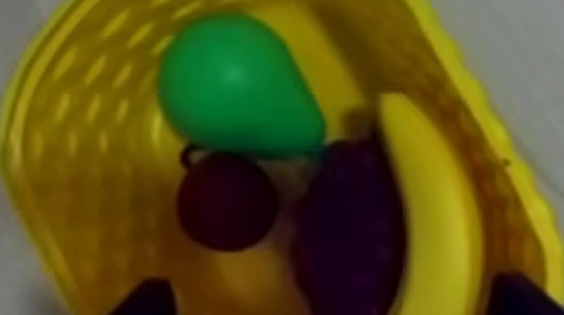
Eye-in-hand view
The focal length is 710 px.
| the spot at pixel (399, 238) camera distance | 30.5 cm |
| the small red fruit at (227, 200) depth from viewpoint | 34.5 cm |
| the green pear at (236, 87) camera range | 30.9 cm |
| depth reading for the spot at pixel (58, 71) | 30.5 cm |
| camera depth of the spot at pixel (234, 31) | 31.4 cm |
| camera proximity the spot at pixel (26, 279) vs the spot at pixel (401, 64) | The spot at pixel (401, 64) |
